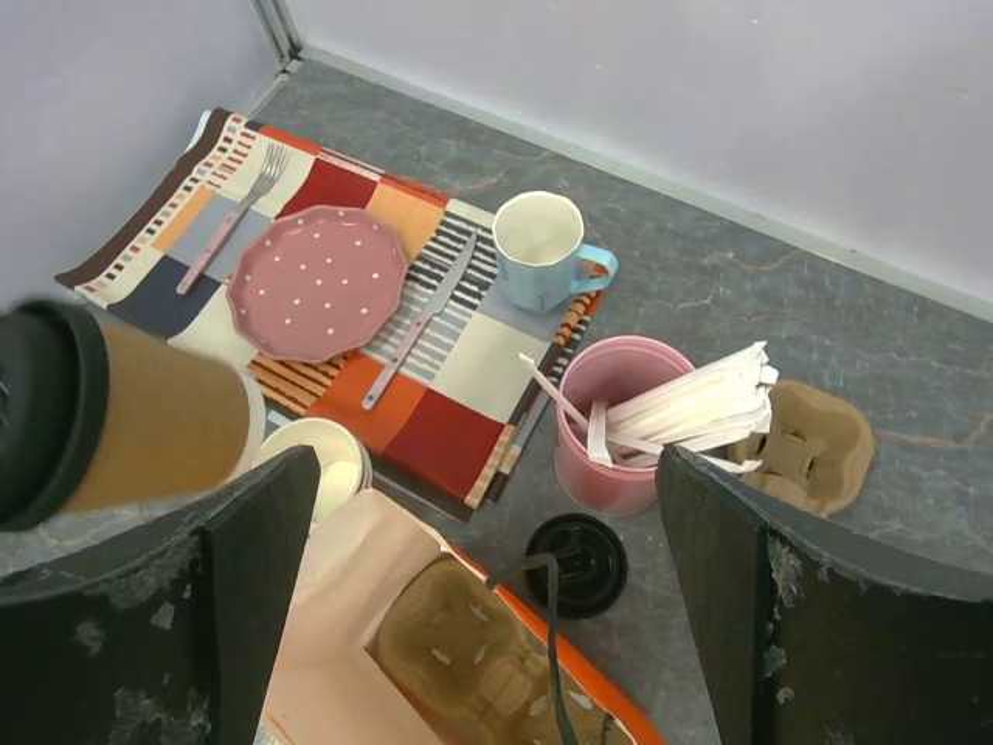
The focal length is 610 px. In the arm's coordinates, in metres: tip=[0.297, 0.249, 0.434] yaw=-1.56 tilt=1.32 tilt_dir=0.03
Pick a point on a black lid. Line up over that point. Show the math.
Black lid: pixel (53, 349)
Going straight down, the gripper lands at: (527, 607)
Offset right in the image ≈ -0.154 m
Offset up in the image ≈ 0.054 m
Image right, in the arm's axes = (cos(yaw), sin(yaw)) = (cos(-1.56), sin(-1.56)) = (0.011, -1.000)
Image up, in the arm's axes = (-sin(yaw), cos(yaw)) = (1.000, 0.011)
Move = offset right × image right + offset up × image up = -0.154 × (0.011, -1.000) + 0.054 × (1.000, 0.011) = (0.052, 0.155) m
Goal = tip + move = (0.297, 0.249) + (0.052, 0.155) = (0.349, 0.404) m
Distance to move = √(0.052² + 0.155²) = 0.163 m
Lined up before the move (within 0.02 m)? 0.163 ≥ 0.02, so no
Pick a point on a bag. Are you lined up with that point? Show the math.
Bag: pixel (401, 651)
Going straight down, the gripper lands at: (527, 607)
Offset right in the image ≈ -0.102 m
Offset up in the image ≈ -0.035 m
Image right, in the arm's axes = (cos(yaw), sin(yaw)) = (cos(-1.56), sin(-1.56)) = (0.011, -1.000)
Image up, in the arm's axes = (-sin(yaw), cos(yaw)) = (1.000, 0.011)
Move = offset right × image right + offset up × image up = -0.102 × (0.011, -1.000) + (-0.035) × (1.000, 0.011) = (-0.036, 0.102) m
Goal = tip + move = (0.297, 0.249) + (-0.036, 0.102) = (0.261, 0.351) m
Distance to move = √((-0.036)² + 0.102²) = 0.108 m
Lined up (within 0.02 m)? 0.108 ≥ 0.02, so no
